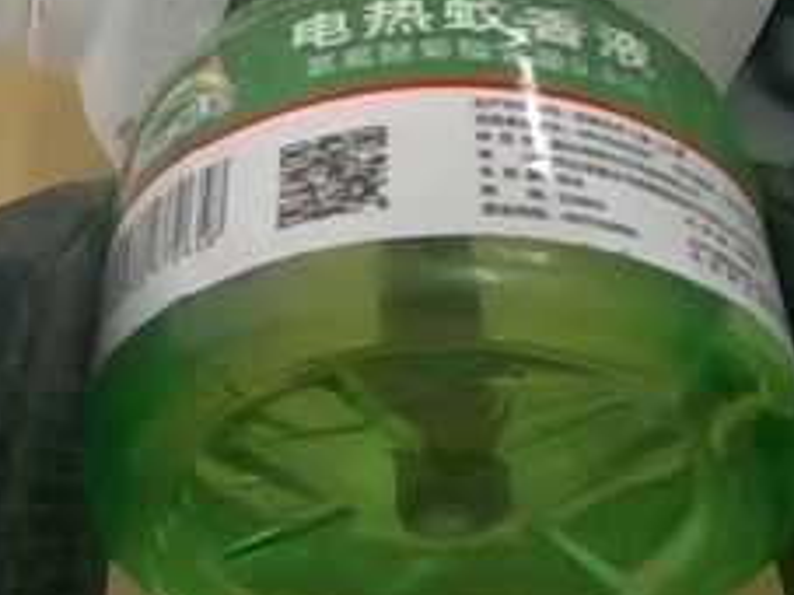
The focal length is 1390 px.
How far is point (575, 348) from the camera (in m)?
0.069
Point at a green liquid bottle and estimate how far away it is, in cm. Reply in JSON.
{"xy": [452, 393], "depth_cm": 7.2}
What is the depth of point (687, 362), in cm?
7.1
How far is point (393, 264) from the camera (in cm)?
6.9
